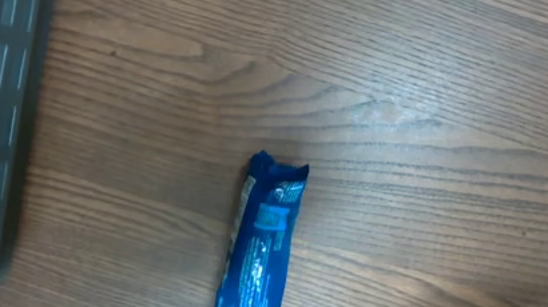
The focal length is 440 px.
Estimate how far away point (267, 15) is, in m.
0.316
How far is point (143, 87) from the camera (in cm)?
32.0
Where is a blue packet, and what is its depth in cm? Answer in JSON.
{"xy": [259, 247], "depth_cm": 29.9}
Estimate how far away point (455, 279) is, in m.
0.354
